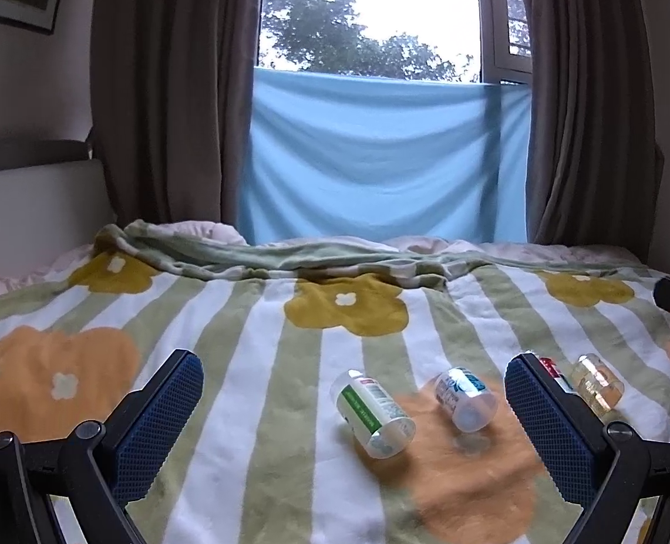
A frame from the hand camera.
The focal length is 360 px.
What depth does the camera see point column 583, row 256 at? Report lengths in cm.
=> about 92.3 centimeters
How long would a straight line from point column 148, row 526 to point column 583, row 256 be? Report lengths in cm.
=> about 119.5 centimeters
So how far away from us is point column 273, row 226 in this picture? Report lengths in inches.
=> about 45.5 inches
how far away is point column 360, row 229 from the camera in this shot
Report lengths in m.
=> about 1.179 meters
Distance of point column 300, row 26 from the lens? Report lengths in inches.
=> about 41.4 inches
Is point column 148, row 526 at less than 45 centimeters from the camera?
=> yes
